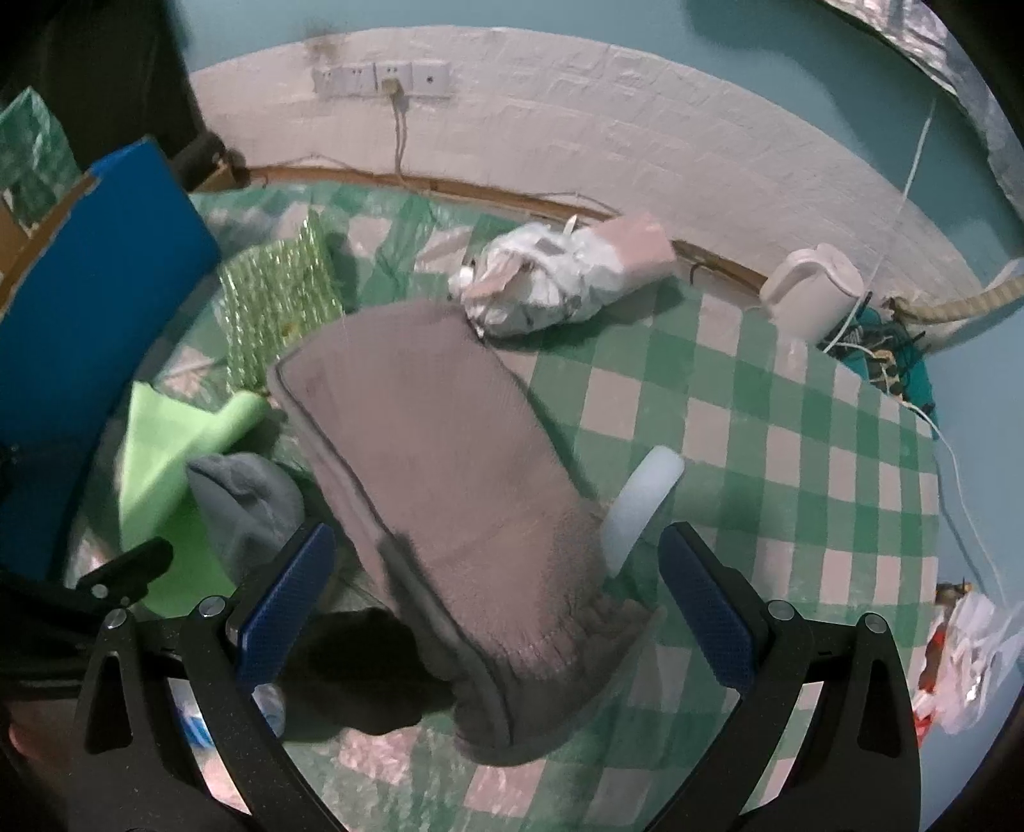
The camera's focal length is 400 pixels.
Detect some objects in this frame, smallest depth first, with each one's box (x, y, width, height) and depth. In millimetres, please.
dark gray cloth: [186, 453, 119, 133], 128 mm
dark gray cloth: [268, 301, 384, 464], 134 mm
crumpled white plastic package: [449, 213, 227, 124], 172 mm
white plastic strip: [601, 445, 84, 131], 178 mm
green mesh scrubber: [218, 212, 125, 180], 194 mm
white plastic jug: [760, 243, 104, 102], 483 mm

